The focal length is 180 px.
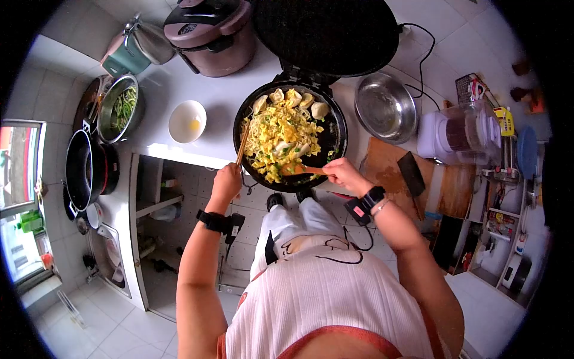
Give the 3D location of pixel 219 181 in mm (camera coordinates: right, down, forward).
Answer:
(-130, -8, 401)

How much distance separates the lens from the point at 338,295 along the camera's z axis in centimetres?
20.4

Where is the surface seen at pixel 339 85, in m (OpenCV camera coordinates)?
(0.220, -0.351, 0.555)

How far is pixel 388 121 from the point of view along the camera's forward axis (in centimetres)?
58.0

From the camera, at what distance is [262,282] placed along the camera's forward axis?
0.824 ft

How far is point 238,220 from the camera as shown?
385 millimetres

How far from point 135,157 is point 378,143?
998 millimetres

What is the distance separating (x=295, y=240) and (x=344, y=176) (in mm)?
201

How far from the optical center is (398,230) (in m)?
0.313

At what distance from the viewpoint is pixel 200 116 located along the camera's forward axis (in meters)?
0.512

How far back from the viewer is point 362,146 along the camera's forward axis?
584 mm

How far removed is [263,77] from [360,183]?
0.452 meters

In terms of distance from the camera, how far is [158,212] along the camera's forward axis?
1117 millimetres

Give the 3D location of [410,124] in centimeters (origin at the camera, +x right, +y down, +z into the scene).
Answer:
(48.1, -21.7, 50.7)

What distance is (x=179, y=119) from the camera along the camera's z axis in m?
0.502

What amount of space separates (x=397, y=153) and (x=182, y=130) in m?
0.756
